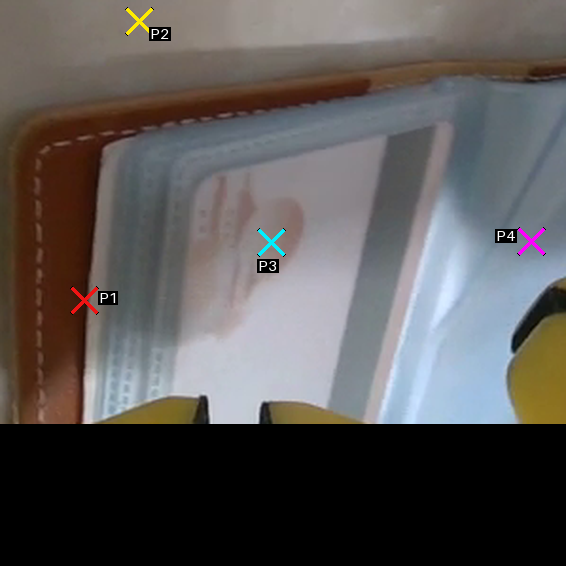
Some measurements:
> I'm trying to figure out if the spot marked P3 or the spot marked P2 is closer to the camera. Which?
spot marked P2
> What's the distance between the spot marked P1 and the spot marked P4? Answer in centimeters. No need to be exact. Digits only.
12
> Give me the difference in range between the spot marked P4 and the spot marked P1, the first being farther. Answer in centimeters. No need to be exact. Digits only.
8
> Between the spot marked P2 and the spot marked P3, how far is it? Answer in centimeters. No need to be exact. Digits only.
4
